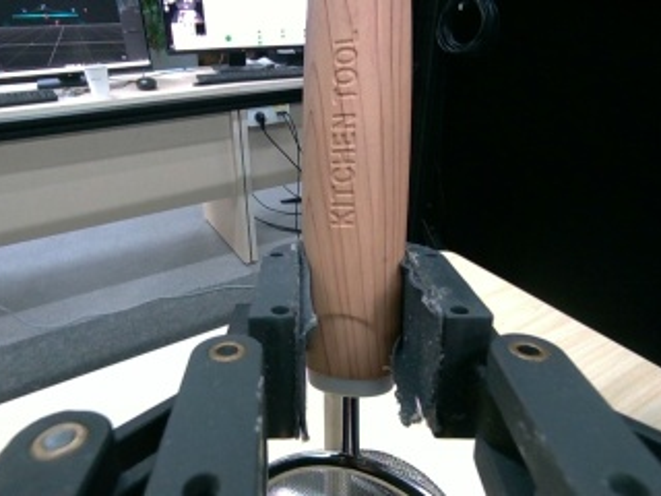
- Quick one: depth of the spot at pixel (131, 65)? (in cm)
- around 183.4 cm
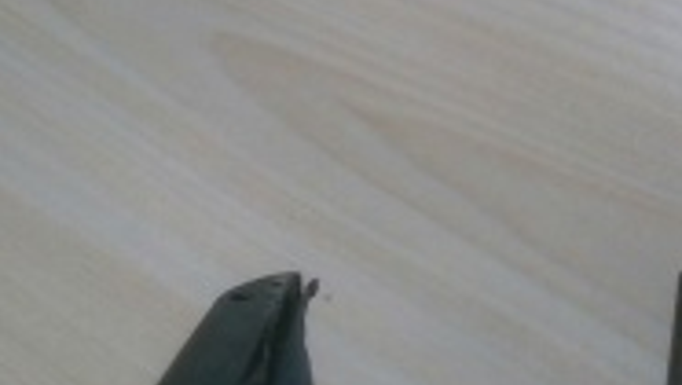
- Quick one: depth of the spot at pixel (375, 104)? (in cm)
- around 21.6 cm
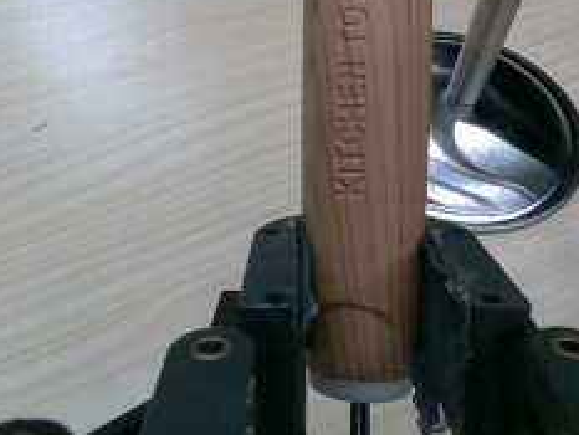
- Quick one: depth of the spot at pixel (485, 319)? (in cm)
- around 7.4 cm
